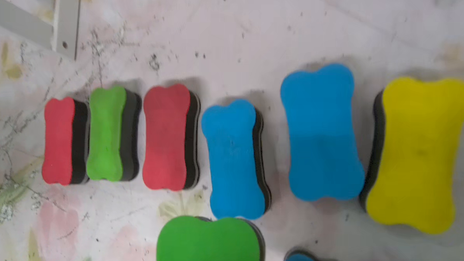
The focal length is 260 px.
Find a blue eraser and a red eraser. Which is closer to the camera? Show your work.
Blue eraser: pixel (326, 172), depth ≈ 14.5 cm
Red eraser: pixel (65, 169), depth ≈ 22.4 cm
Compare the depths: 14.5 < 22.4
Answer: blue eraser
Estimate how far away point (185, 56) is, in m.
0.205
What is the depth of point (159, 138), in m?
0.189
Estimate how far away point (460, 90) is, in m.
0.123
